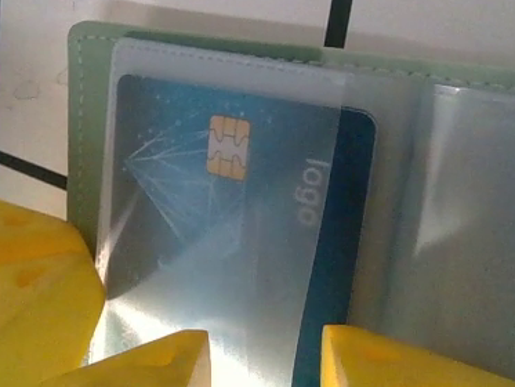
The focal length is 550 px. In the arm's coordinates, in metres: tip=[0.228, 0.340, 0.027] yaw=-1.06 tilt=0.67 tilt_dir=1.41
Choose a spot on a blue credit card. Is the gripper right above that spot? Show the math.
Blue credit card: at (229, 167)
Where the gripper would land: (282, 345)
Error right in the image ≈ -0.010 m
Error up in the image ≈ 0.032 m
Image right, in the arm's axes = (cos(yaw), sin(yaw)) = (cos(-1.06), sin(-1.06)) = (0.489, -0.872)
Image up, in the arm's axes = (-sin(yaw), cos(yaw)) = (0.872, 0.489)
Move = error right · image right + error up · image up = -0.010 · (0.489, -0.872) + 0.032 · (0.872, 0.489) = (0.023, 0.024) m
Goal = tip + move = (0.228, 0.340) + (0.023, 0.024) = (0.251, 0.364) m
Distance to move = √(0.023² + 0.024²) = 0.033 m
Lined up (within 0.02 m)? 0.033 ≥ 0.02, so no
